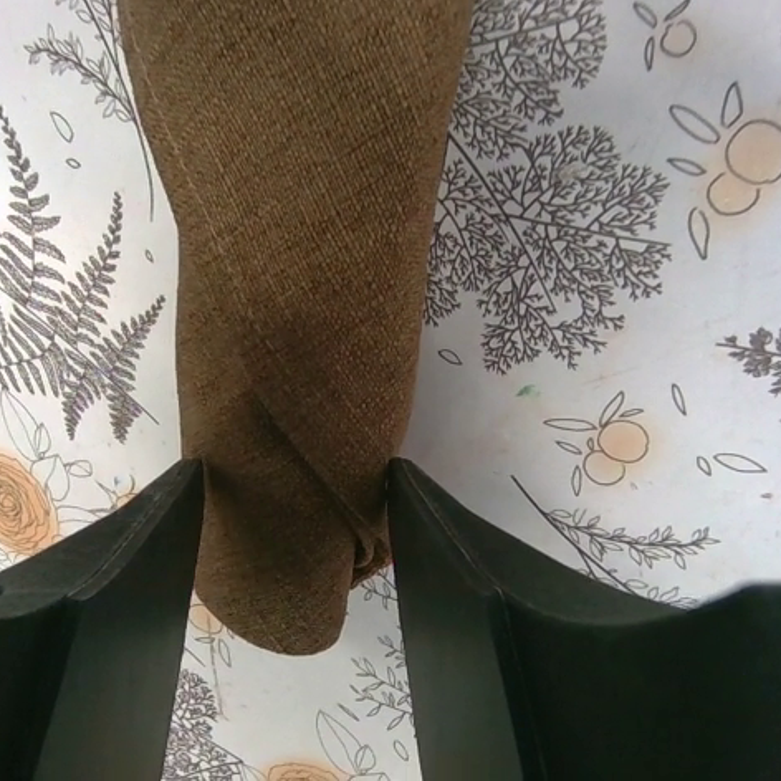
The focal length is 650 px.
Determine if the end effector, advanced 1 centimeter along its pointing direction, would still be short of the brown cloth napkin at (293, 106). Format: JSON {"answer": true}
